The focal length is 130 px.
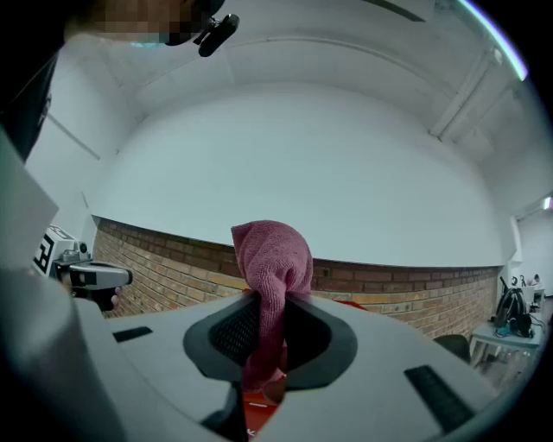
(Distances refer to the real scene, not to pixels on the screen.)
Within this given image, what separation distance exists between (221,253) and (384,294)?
880mm

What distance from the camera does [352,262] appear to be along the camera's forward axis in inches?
18.03

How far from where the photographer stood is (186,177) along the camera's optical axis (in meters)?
0.625

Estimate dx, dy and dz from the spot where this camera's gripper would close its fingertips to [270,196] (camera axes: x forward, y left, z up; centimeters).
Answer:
(45.3, 1.1, 17.0)

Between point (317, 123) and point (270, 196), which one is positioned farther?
point (317, 123)

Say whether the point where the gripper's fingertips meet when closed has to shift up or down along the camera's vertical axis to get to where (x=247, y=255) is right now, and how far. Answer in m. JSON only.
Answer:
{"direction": "up", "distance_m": 0.025}

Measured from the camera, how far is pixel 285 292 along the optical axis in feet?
0.309

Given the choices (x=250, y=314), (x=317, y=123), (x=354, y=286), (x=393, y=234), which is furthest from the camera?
(x=317, y=123)

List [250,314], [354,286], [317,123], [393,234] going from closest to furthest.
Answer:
[250,314] < [393,234] < [354,286] < [317,123]

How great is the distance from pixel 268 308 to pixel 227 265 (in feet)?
1.963

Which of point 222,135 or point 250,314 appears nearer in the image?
point 250,314

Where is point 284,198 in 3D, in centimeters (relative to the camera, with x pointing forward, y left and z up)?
(55.2, -4.1, 10.5)

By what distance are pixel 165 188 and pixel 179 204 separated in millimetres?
184

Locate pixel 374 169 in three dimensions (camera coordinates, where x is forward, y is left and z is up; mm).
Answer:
(578, -539, 292)

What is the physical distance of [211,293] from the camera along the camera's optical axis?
57.6 centimetres

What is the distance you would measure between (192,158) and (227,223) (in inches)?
20.11

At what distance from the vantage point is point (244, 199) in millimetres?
562

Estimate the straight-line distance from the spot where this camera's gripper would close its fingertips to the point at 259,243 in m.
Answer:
0.037

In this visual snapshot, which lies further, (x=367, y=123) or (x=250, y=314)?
(x=367, y=123)

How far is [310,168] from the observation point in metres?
0.591

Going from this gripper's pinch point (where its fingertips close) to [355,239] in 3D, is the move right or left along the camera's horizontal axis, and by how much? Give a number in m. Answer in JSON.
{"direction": "right", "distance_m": 0.336}

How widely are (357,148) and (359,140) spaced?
91 millimetres

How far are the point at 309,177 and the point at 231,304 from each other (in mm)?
600

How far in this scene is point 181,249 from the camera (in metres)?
0.657

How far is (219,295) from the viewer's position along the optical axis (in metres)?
0.571

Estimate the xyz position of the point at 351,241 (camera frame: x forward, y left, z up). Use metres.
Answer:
(0.482, -0.308, -0.073)

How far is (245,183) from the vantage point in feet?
1.924
